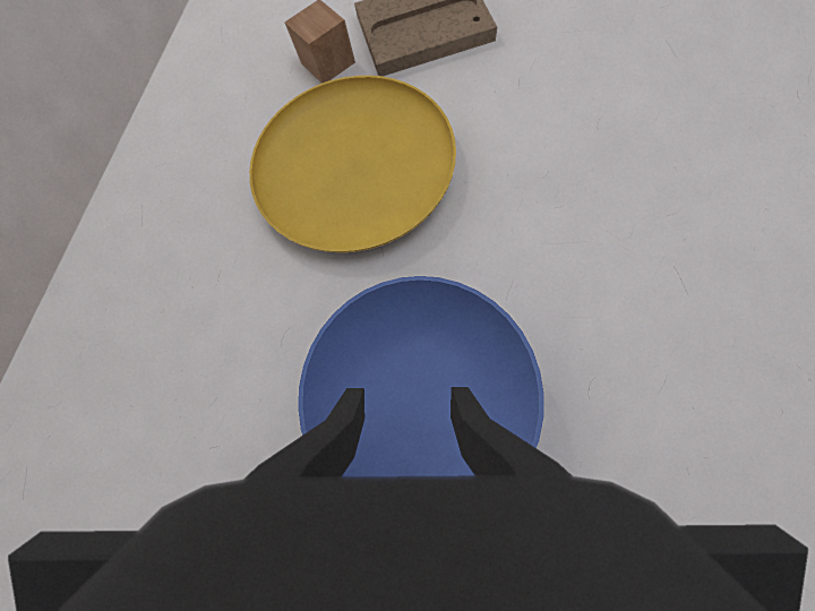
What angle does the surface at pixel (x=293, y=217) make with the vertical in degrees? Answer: 74
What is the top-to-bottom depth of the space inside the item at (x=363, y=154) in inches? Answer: 0.6
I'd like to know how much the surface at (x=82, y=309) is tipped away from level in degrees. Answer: 0
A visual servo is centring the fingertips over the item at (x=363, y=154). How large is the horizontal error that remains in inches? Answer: 8.4
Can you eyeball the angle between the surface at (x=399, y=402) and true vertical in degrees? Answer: 90
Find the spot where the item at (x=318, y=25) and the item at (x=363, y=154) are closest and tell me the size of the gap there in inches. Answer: 0.8
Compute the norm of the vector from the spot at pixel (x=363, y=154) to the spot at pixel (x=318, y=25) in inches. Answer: 4.8
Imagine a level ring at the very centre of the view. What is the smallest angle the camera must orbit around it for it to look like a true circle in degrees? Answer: 18
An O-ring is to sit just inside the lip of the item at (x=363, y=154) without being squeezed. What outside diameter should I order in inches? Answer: 6.8
